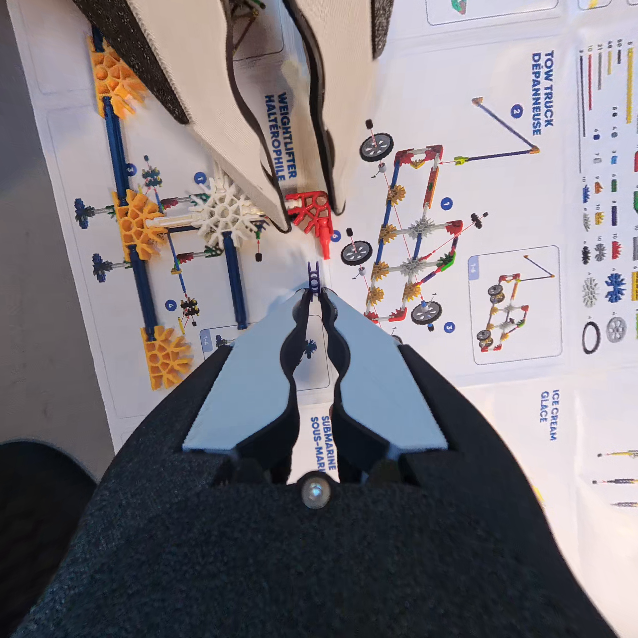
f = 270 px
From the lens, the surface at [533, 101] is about 14.5 cm away.
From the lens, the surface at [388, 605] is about 3.9 cm away.
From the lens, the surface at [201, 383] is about 7.9 cm away.
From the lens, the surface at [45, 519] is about 15.4 cm away.
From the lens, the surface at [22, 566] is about 15.5 cm away.
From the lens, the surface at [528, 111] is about 14.6 cm away.
